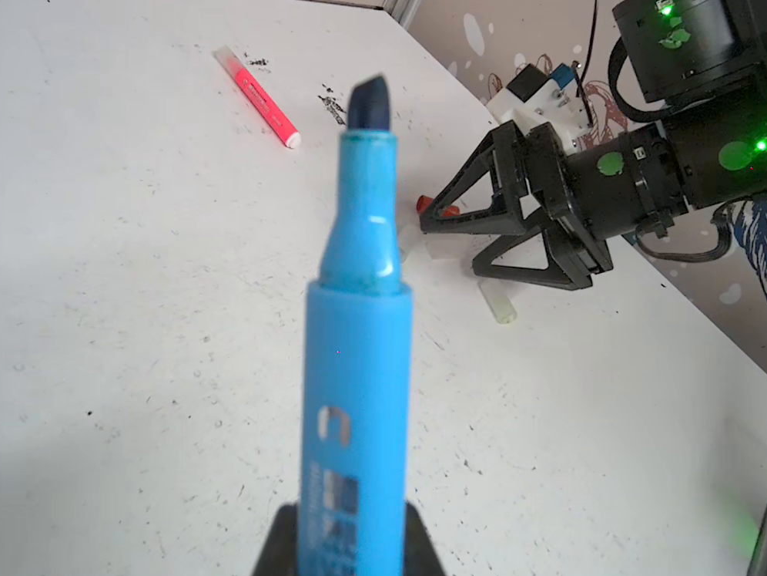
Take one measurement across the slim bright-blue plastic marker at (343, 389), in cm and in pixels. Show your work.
Real size ≈ 1.3 cm
Opposite edges: (303, 388), (408, 392)
Size in the image = √((408 − 303)² + (392 − 388)²) = 105 px
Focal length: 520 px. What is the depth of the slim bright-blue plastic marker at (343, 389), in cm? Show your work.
Depth = focal length × real size ÷ size in the image = 520 × 1.3 ÷ 105 = 6.4 cm
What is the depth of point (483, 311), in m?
0.425
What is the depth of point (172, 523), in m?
0.232
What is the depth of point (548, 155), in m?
0.323
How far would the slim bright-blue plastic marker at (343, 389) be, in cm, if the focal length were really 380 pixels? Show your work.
Depth = focal length × real size ÷ size in the image = 380 × 1.3 ÷ 105 = 4.7 cm
